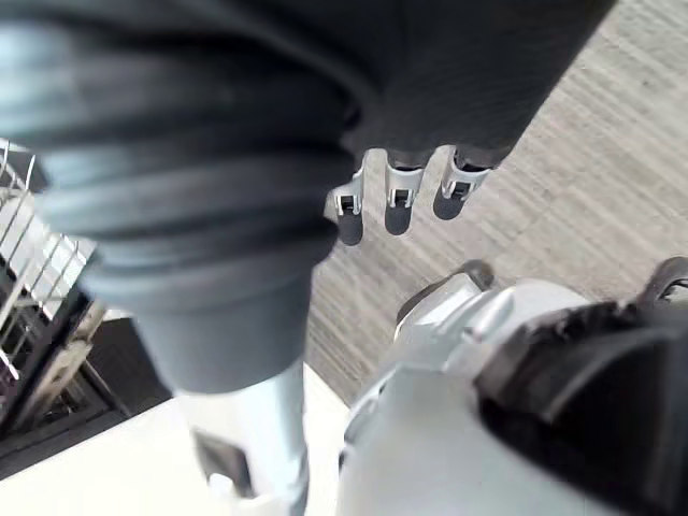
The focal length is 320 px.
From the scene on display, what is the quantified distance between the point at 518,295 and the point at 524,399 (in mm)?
66

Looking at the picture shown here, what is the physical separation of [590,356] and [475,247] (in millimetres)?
563

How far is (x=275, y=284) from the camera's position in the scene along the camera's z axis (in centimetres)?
6.7

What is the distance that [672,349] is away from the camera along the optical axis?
0.230ft

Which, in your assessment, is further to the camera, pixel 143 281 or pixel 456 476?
pixel 456 476

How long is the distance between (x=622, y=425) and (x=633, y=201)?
64.8 cm

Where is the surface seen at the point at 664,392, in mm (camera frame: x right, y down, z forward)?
(69, 26, 66)

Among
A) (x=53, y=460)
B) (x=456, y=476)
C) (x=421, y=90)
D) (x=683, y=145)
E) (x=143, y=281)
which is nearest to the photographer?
(x=143, y=281)

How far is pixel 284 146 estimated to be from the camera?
60mm

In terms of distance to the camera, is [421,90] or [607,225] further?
[607,225]

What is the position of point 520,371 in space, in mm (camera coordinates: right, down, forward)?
(51, 27, 88)

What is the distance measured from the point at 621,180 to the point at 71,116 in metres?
0.712

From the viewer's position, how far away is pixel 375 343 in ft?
2.239

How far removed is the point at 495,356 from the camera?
9.9 cm

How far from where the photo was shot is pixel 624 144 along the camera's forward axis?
522 millimetres

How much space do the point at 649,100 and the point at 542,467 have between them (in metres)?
0.684

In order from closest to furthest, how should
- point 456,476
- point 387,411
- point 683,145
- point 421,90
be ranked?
point 421,90 < point 456,476 < point 387,411 < point 683,145

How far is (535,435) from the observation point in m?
0.076

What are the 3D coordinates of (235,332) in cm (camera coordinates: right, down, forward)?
(-2.1, 1.3, 7.0)

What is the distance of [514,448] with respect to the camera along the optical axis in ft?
0.337

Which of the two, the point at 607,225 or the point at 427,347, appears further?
the point at 607,225

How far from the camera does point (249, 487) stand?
3.52 inches

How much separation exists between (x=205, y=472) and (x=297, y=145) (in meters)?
0.090
